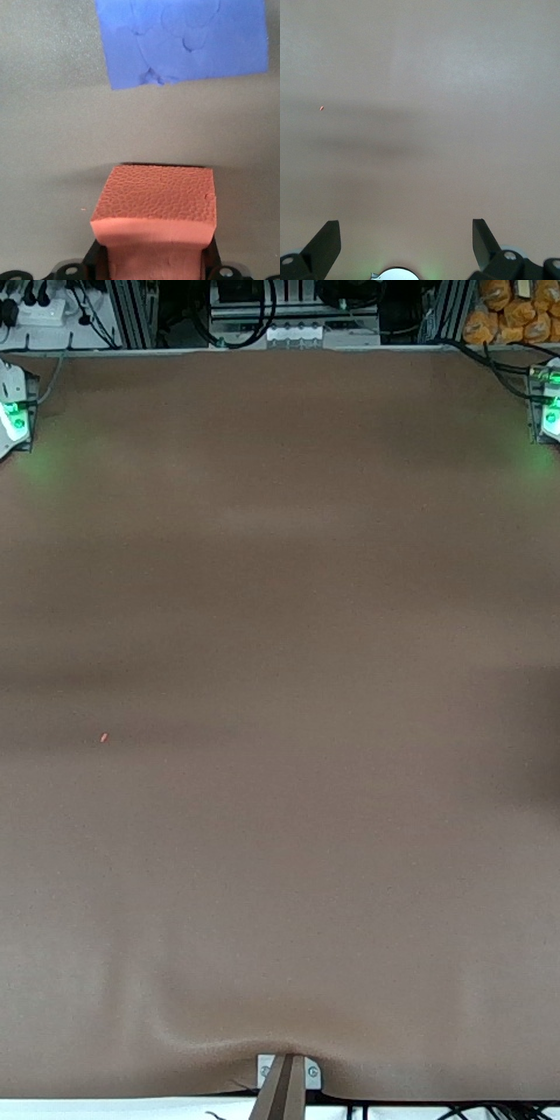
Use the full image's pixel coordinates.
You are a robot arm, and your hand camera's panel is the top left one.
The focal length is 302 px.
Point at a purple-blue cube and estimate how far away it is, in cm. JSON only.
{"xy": [181, 16], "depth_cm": 10.9}
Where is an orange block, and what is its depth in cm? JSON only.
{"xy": [155, 203], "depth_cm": 14.4}
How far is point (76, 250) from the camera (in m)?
0.217
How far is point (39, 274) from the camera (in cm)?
22.6
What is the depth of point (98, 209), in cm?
13.9
